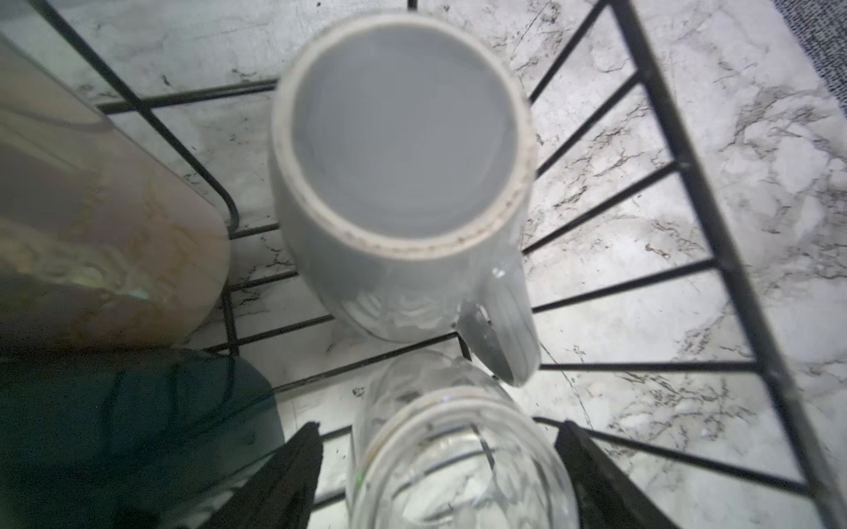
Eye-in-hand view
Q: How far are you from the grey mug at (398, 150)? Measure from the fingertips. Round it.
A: Roughly 8 centimetres
